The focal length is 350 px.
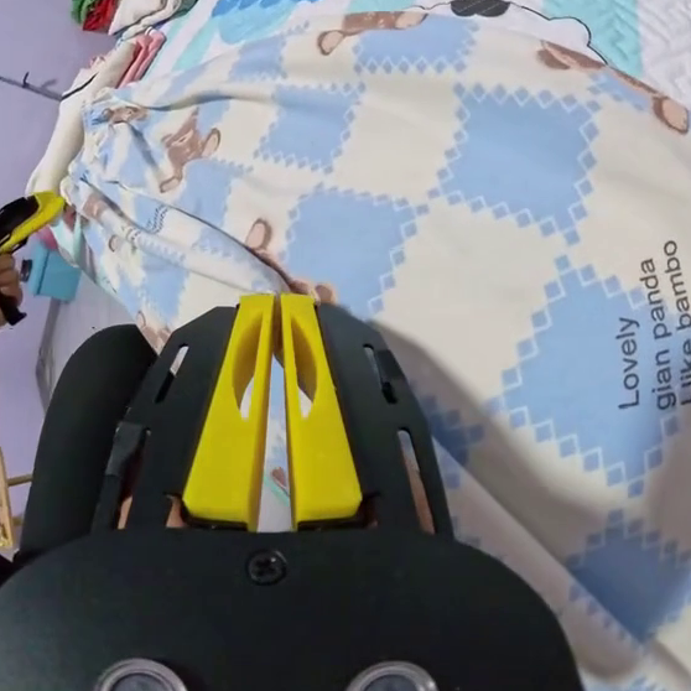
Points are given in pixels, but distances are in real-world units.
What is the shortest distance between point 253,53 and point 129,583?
331 millimetres

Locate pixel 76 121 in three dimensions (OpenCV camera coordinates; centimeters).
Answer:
(-45.1, -38.1, 40.1)

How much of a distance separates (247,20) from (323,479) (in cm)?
49.2

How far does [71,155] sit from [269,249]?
54.0 centimetres

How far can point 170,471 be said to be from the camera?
0.205ft

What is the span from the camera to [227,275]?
214 mm

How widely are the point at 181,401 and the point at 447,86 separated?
0.675ft

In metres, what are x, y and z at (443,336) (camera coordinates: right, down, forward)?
(0.045, -0.004, 0.160)

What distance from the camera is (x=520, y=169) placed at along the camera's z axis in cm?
14.8

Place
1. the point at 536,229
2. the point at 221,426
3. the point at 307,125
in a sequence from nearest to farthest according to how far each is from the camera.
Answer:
the point at 221,426 < the point at 536,229 < the point at 307,125

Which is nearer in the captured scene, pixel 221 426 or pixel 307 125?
pixel 221 426

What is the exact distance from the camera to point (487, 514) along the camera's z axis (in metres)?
0.143

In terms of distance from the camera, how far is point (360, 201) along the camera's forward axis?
7.34 inches

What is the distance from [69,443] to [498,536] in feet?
1.168

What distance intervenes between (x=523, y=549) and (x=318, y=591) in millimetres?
130

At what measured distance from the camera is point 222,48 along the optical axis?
31.3cm

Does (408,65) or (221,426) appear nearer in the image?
(221,426)

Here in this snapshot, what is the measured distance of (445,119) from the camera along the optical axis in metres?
0.168

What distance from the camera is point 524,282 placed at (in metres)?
0.145

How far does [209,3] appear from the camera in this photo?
1.175 feet

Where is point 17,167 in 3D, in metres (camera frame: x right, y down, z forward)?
(-2.156, -1.159, 1.455)

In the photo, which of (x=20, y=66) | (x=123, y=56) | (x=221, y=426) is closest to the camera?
(x=221, y=426)
